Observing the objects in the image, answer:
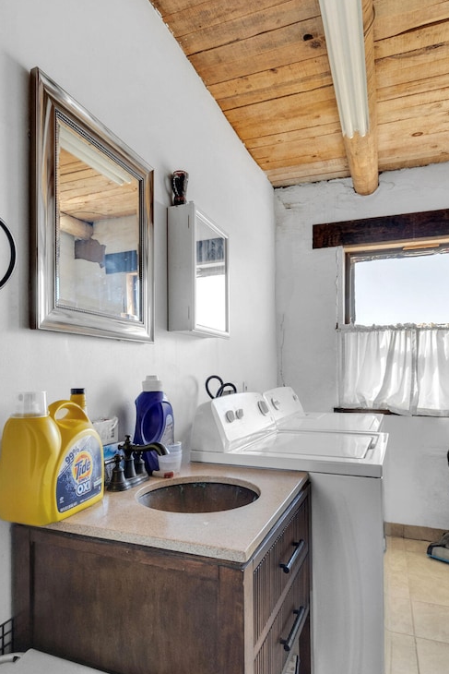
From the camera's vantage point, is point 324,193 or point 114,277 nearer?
point 114,277

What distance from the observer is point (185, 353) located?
184cm

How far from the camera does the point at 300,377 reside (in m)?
3.26

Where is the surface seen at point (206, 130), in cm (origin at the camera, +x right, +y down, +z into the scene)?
(-8, -100, 217)

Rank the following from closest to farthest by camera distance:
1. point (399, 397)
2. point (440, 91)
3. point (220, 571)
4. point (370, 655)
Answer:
1. point (220, 571)
2. point (370, 655)
3. point (440, 91)
4. point (399, 397)

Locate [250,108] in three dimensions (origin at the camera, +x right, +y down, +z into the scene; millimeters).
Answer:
(140, -1211, 2378)

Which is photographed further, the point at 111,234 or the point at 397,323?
the point at 397,323

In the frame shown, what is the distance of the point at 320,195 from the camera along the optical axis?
330 centimetres

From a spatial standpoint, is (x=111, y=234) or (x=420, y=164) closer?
(x=111, y=234)

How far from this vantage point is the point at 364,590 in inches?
51.0

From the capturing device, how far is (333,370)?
10.4ft

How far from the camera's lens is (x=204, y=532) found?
2.87 feet

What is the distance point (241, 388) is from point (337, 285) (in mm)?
1254

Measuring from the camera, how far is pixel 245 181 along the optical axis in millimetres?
2730

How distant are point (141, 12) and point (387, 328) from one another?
2.30 metres

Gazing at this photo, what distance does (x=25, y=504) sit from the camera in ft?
2.89

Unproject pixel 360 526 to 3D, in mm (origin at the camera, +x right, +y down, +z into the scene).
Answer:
(433, 603, 1314)

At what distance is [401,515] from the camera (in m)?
2.93

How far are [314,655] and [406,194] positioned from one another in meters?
2.88

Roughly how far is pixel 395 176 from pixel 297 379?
163cm

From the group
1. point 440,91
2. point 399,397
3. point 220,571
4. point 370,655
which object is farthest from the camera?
point 399,397

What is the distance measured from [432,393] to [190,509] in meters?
2.21

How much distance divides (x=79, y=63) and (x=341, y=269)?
2337 millimetres
